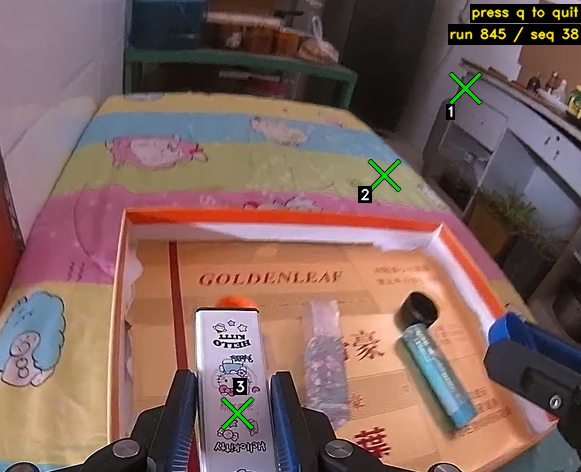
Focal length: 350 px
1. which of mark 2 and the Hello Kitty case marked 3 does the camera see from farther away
Looks like mark 2.
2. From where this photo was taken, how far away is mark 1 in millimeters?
That's 1414 millimeters.
